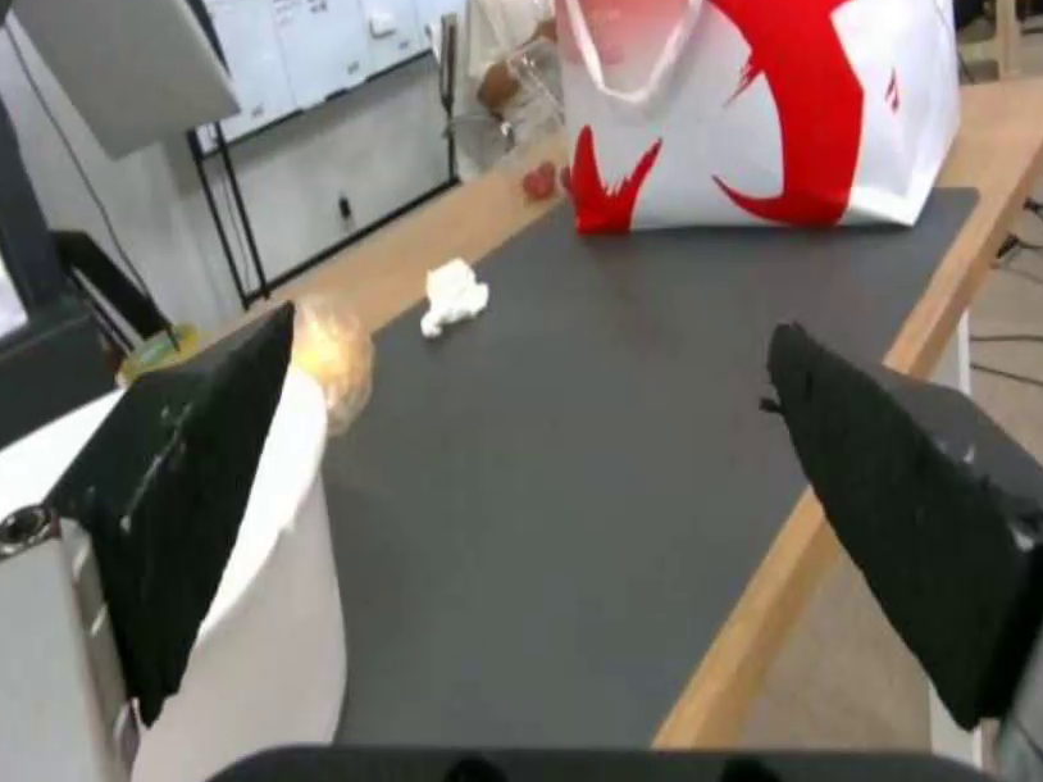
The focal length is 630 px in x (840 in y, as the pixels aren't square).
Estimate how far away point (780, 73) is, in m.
0.435
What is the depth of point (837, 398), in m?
0.107
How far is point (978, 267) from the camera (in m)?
0.403
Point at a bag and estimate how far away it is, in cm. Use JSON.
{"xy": [757, 37], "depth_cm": 43.1}
